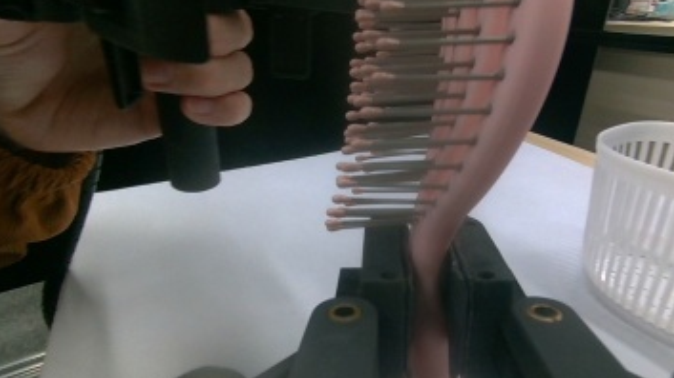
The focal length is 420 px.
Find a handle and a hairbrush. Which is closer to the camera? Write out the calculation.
Handle: pixel (189, 138), depth ≈ 19.0 cm
Hairbrush: pixel (480, 98), depth ≈ 7.1 cm
Depths: 7.1 < 19.0
Answer: hairbrush
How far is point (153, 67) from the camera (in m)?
0.155
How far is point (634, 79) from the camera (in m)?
1.404
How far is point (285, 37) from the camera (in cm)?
18.2
